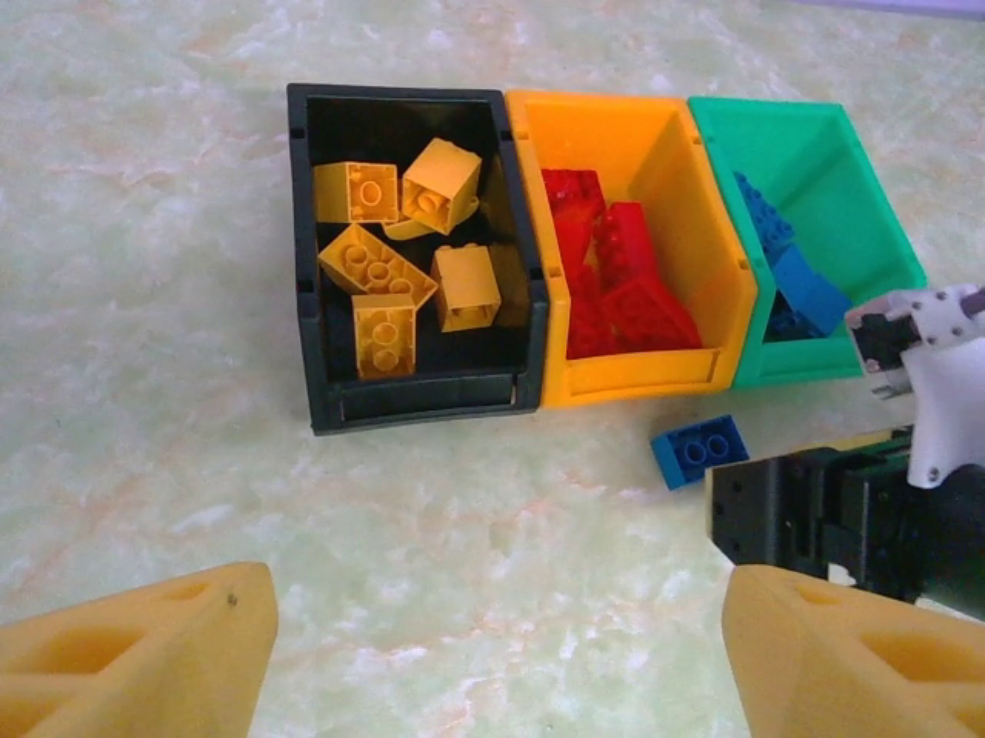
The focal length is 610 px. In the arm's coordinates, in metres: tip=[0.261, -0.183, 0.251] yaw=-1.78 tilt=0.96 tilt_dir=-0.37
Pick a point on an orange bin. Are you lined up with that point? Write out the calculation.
Orange bin: at (641, 142)
Spot straight below the gripper: (393, 618)
Error right in the picture ~ 0.133 m
Error up in the picture ~ 0.290 m
Picture right, in the arm's axes = (cos(yaw), sin(yaw)) = (cos(-1.78), sin(-1.78)) = (-0.208, -0.978)
Picture up, in the arm's axes = (-sin(yaw), cos(yaw)) = (0.978, -0.208)
Move = error right * picture right + error up * picture up = 0.133 * (-0.208, -0.978) + 0.290 * (0.978, -0.208) = (0.256, -0.190) m
Goal = tip + move = (0.261, -0.183) + (0.256, -0.190) = (0.517, -0.373) m
Length of the move = sqrt(0.256**2 + (-0.190)**2) = 0.319 m
Lined up (within 0.02 m)? 0.319 >= 0.02, so no
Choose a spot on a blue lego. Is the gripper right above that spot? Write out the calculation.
Blue lego: at (699, 446)
Spot straight below the gripper: (393, 618)
Error right in the picture ~ 0.169 m
Error up in the picture ~ 0.096 m
Picture right, in the arm's axes = (cos(yaw), sin(yaw)) = (cos(-1.78), sin(-1.78)) = (-0.208, -0.978)
Picture up, in the arm's axes = (-sin(yaw), cos(yaw)) = (0.978, -0.208)
Move = error right * picture right + error up * picture up = 0.169 * (-0.208, -0.978) + 0.096 * (0.978, -0.208) = (0.059, -0.185) m
Goal = tip + move = (0.261, -0.183) + (0.059, -0.185) = (0.320, -0.368) m
Length of the move = sqrt(0.059**2 + (-0.185)**2) = 0.194 m
Lined up (within 0.02 m)? 0.194 >= 0.02, so no
